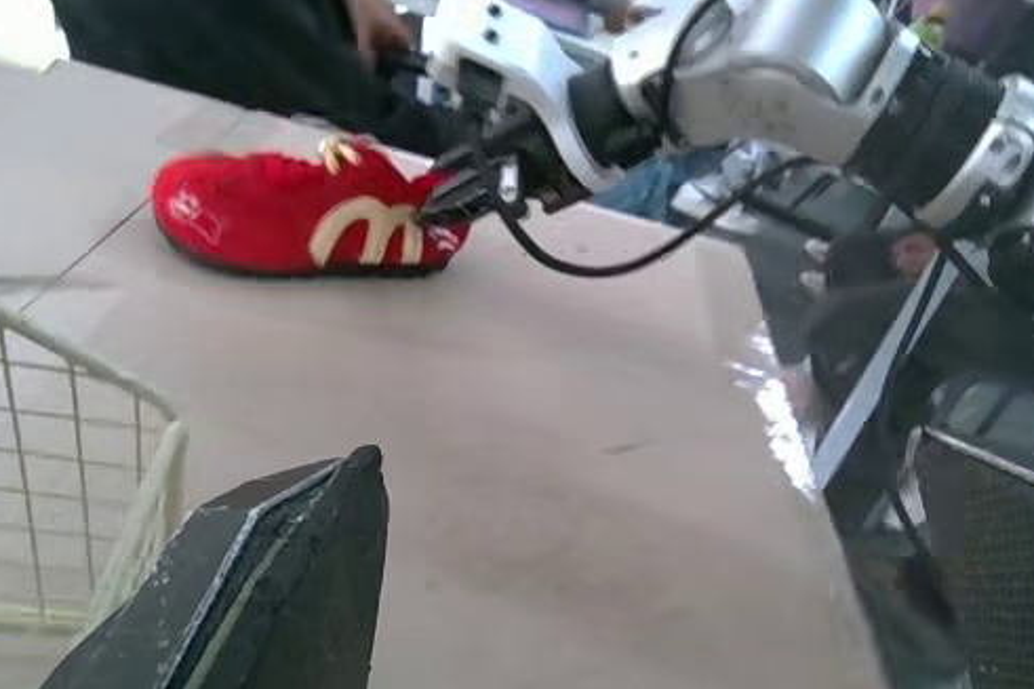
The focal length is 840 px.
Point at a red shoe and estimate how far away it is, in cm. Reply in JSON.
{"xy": [262, 215], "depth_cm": 42.2}
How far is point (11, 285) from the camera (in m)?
0.37
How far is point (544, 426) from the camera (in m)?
0.39
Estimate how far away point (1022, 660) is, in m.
0.08
